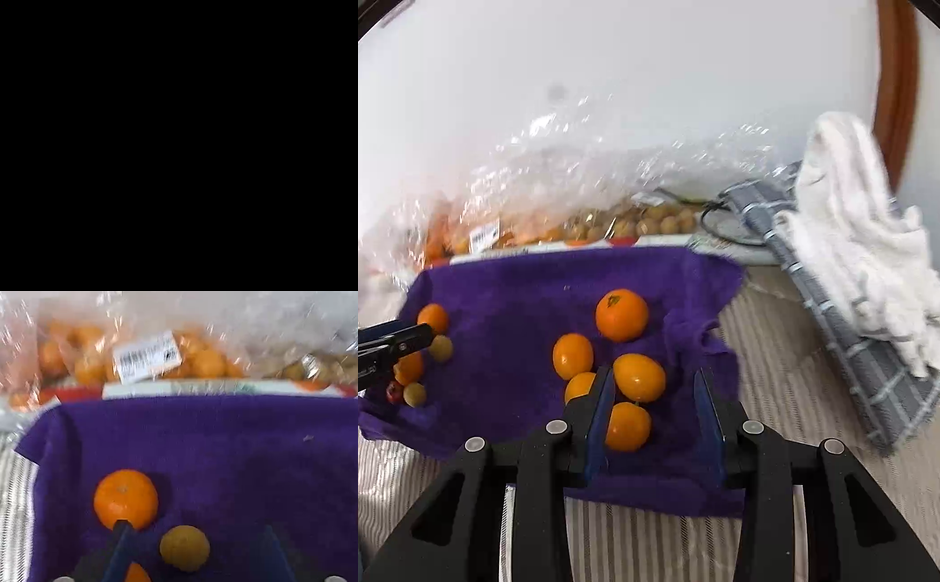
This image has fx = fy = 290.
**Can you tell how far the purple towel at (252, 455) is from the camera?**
22.3 cm

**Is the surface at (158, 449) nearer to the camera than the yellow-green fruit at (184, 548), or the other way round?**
the yellow-green fruit at (184, 548)

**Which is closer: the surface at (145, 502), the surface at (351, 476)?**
the surface at (145, 502)

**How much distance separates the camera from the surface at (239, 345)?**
26.7 cm

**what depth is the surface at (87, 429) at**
20.5 cm

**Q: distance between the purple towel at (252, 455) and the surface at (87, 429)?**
12.6 cm

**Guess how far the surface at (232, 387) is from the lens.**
23.4 cm

